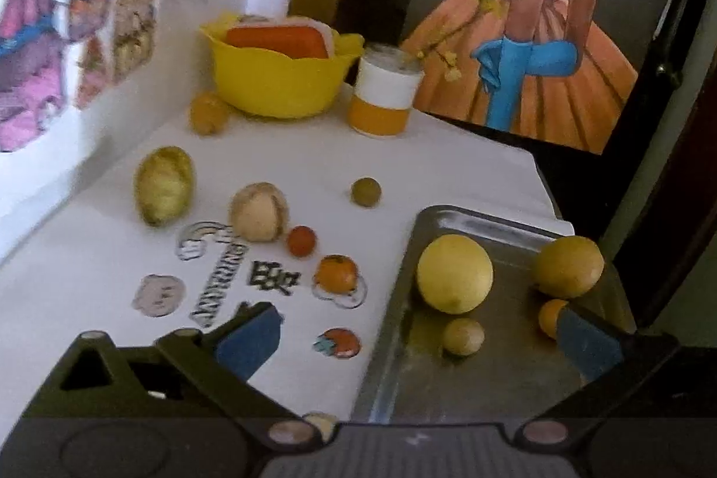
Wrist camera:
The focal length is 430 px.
**Question:** Moving sideways, through which edge could the dull grey metal tray at (519, 372) leave the frame only after the longer trip: left or right?
**Answer:** Left.

**Question:** If the image were flipped only top to bottom, which side of the small orange fruit at (338, 274) would the small yellow-green fruit at (166, 174) be on, right or left?
**Answer:** Left.

**Question:** Would tapping the dull grey metal tray at (519, 372) from the left move it closer to the middle of the image?
**Answer:** No.

